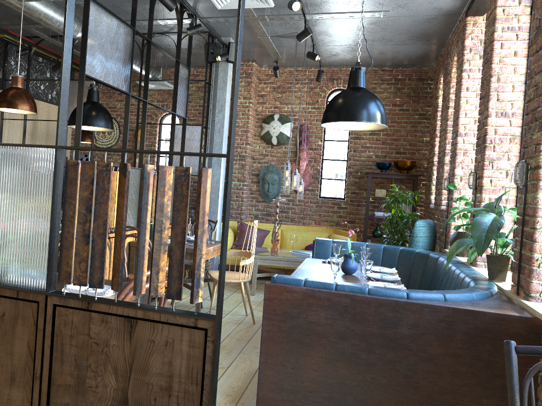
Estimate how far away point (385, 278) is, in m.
3.681
